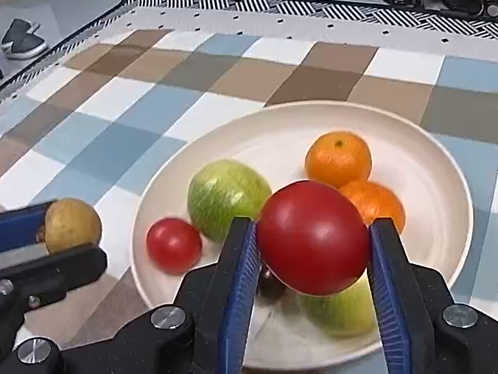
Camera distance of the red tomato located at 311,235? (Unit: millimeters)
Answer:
110 mm
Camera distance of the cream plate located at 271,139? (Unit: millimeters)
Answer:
324 mm
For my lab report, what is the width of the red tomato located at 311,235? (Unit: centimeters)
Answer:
2.7 cm
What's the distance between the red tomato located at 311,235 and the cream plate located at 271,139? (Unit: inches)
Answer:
8.5 in
